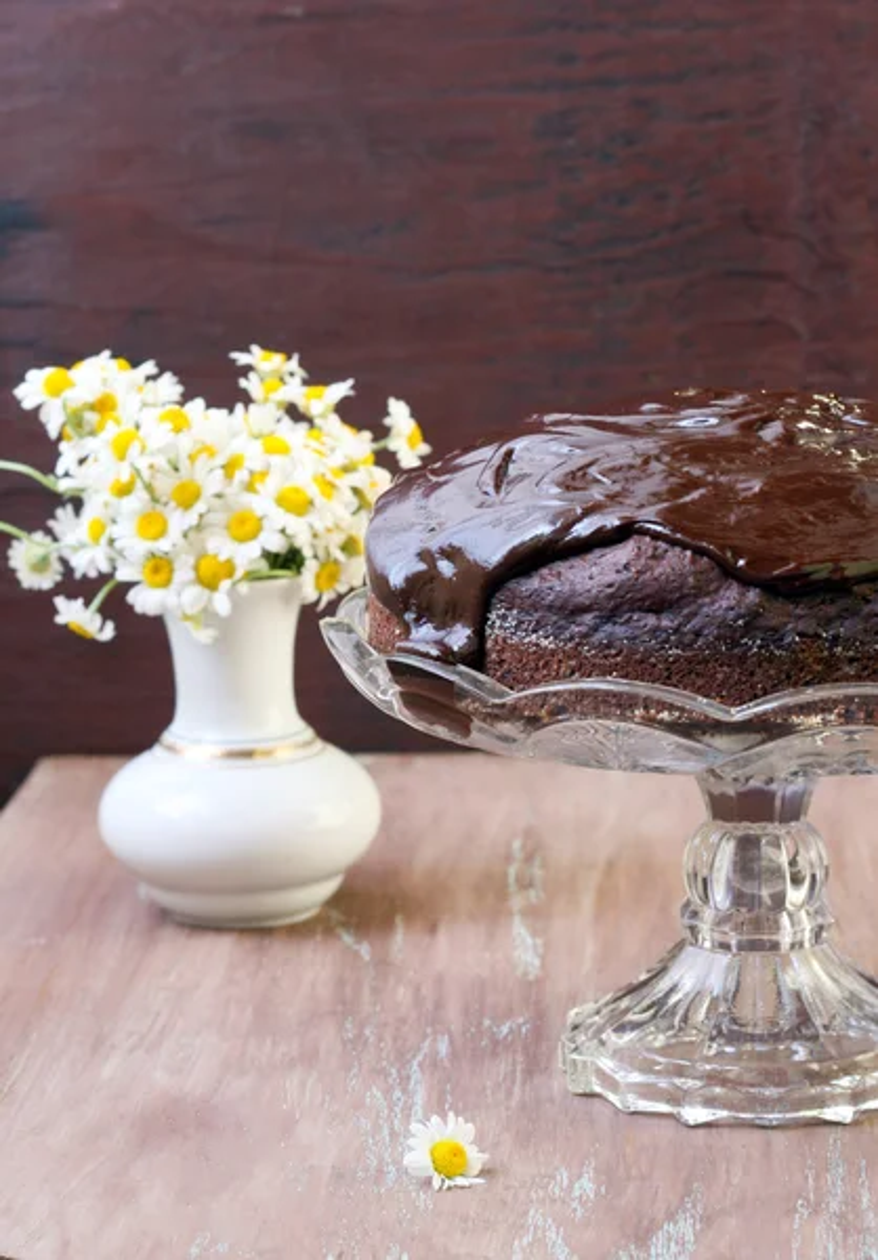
Grasp planning: width of the white ceramic vase? No need to be exact.
Answer: 9 cm.
How far from the camera would you say the chamomile flower located at 444,1153 is? No need to be exact.
Answer: 78 cm.
With the gripper opened to 6 cm, will the chamomile flower located at 444,1153 fit between the fingers?
Answer: Yes.
